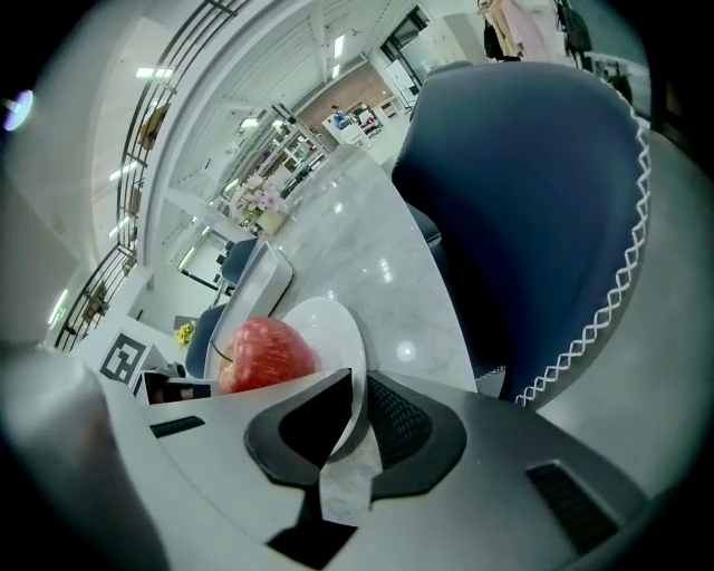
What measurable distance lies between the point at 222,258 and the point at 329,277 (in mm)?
6694

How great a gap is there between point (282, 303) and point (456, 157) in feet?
1.067

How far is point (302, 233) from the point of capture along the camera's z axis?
1.199ft

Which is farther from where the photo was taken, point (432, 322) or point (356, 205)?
point (356, 205)

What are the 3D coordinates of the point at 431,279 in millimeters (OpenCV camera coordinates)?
(56, -8, 125)

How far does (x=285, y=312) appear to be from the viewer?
0.249m

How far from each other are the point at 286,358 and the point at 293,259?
0.245m

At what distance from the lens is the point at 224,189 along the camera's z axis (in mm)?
2355

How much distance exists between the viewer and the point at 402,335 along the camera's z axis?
12.0cm

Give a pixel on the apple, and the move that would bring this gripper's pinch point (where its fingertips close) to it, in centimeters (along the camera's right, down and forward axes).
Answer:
(263, 351), offset (-6.5, -0.6, 0.6)

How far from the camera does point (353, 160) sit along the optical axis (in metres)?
0.430

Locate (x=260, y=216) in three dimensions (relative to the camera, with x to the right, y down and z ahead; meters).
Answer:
(-0.340, -0.250, 0.506)

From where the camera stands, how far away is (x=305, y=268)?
26.9 cm

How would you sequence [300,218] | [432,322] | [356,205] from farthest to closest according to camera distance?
[300,218]
[356,205]
[432,322]

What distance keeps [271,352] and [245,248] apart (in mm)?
962

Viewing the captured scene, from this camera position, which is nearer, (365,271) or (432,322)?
(432,322)

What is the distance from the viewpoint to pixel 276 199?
1.519ft

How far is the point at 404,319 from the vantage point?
0.125 meters
